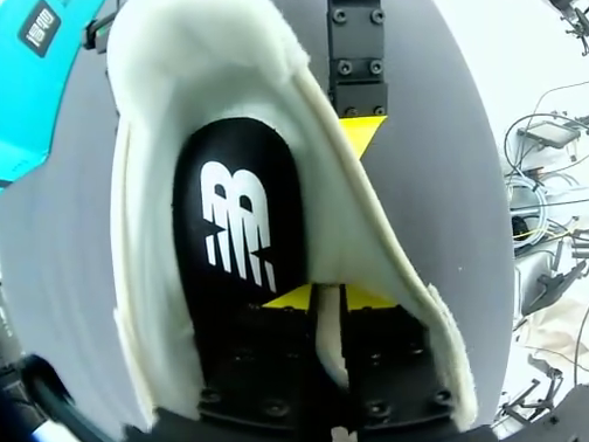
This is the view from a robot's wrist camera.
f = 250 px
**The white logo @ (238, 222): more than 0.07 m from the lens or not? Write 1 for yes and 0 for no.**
1

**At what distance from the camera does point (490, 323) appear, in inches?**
5.4 in

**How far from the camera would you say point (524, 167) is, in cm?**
55.8 cm

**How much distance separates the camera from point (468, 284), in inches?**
5.4 in

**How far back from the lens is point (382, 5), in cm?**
14.0 cm

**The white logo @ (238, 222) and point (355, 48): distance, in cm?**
9.0 cm

